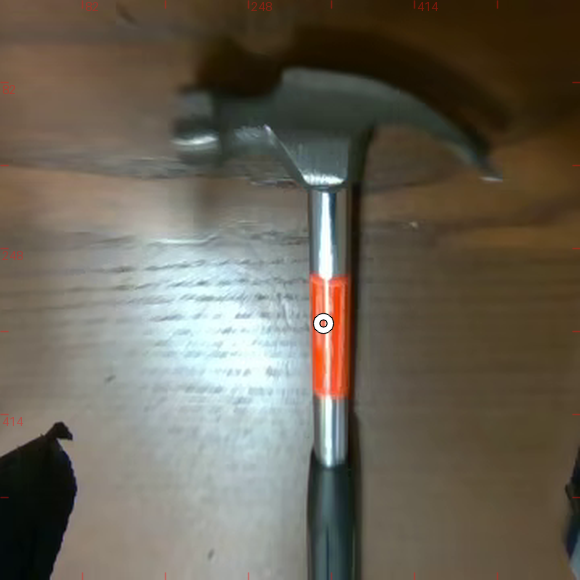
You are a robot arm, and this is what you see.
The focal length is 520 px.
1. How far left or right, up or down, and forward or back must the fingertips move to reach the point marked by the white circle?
0.1cm to the right / 1.0cm up / 4.1cm forward
